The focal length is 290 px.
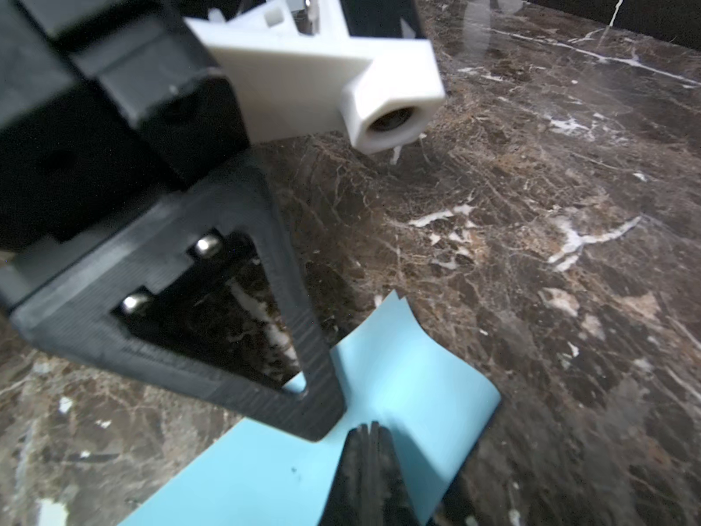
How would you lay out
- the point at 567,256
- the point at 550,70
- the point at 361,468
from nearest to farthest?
the point at 361,468, the point at 567,256, the point at 550,70

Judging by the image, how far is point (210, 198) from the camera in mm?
79

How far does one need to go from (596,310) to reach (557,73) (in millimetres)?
256

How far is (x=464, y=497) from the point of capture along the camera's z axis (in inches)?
3.55

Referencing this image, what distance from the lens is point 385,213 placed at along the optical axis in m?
0.17

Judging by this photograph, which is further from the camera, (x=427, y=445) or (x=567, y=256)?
(x=567, y=256)

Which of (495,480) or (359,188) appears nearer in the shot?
(495,480)

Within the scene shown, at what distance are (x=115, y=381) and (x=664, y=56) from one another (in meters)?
0.51

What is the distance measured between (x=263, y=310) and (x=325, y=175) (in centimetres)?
9.7

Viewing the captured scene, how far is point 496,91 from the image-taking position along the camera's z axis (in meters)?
0.26

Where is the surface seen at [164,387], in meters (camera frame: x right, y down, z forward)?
(-0.048, 0.030, 0.078)

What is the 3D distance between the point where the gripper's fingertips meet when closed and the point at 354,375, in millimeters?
19

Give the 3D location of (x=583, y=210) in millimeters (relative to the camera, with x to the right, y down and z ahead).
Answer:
(136, -28, 164)

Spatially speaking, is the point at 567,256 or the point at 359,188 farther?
the point at 359,188

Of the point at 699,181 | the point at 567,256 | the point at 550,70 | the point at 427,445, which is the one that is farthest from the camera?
the point at 550,70

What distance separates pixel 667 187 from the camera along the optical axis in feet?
0.57

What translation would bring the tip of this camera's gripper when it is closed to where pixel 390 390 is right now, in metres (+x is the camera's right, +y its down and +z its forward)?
(0.009, -0.011, 0.009)

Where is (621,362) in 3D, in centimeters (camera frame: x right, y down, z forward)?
(11.0, 3.7, 11.2)

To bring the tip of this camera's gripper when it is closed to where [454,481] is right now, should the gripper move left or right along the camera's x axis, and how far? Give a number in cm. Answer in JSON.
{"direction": "right", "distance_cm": 2.8}

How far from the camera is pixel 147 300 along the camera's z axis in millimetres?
77

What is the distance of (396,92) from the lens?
0.299ft

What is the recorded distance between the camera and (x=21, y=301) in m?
0.07

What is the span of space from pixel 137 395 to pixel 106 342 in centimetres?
5.7

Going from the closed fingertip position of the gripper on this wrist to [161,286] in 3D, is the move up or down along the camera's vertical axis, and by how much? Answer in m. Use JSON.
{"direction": "up", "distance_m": 0.047}

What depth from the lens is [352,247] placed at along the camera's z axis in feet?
0.51

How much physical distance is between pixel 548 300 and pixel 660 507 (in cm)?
7.2

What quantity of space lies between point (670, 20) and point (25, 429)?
621mm
